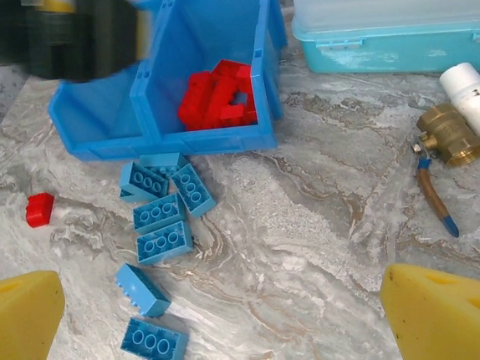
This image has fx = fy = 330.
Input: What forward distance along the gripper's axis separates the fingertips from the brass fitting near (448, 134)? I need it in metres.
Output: 0.22 metres
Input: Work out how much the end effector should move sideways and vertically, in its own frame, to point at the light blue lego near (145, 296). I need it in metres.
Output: 0.08 metres to the left, 0.21 metres down
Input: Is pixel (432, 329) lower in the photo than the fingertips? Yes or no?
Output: yes
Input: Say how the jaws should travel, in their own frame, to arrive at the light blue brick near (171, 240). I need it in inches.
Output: 2 inches to the left, 7 inches down, 9 inches forward
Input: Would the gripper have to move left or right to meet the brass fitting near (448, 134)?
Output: right
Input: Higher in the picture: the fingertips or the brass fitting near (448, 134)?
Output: the brass fitting near (448, 134)
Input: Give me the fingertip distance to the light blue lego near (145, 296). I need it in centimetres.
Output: 29 centimetres
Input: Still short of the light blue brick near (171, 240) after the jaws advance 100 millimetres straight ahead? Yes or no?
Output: yes
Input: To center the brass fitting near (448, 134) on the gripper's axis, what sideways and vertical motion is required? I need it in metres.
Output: 0.22 metres to the right, 0.04 metres down
